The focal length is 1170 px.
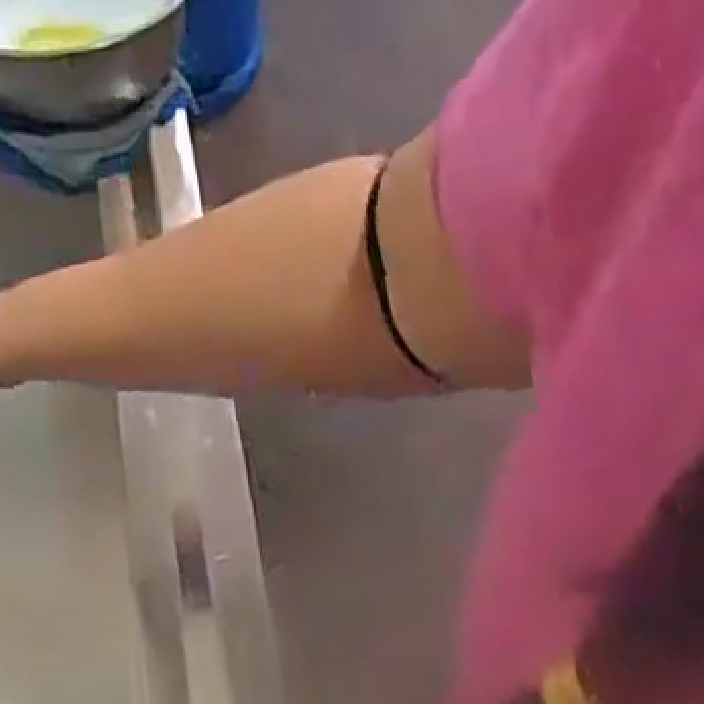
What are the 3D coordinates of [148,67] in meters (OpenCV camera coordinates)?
(-0.148, -0.206, 0.830)

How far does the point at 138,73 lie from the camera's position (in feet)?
2.747

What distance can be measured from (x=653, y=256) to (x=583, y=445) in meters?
0.039

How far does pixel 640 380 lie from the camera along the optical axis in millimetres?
225

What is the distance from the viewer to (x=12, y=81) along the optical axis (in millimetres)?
822

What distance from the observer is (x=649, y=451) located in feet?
0.720

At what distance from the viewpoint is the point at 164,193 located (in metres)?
0.897

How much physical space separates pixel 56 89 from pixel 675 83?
2.222 ft

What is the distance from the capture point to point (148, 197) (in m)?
0.892

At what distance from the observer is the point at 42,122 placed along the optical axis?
83.9 cm

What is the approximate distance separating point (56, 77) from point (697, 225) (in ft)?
2.249

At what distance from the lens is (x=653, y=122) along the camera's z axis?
9.00 inches

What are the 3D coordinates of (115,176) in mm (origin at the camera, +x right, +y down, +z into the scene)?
(-180, -134, 868)

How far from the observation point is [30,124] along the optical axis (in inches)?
32.95

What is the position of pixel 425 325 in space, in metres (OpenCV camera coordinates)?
(0.027, -0.011, 0.466)
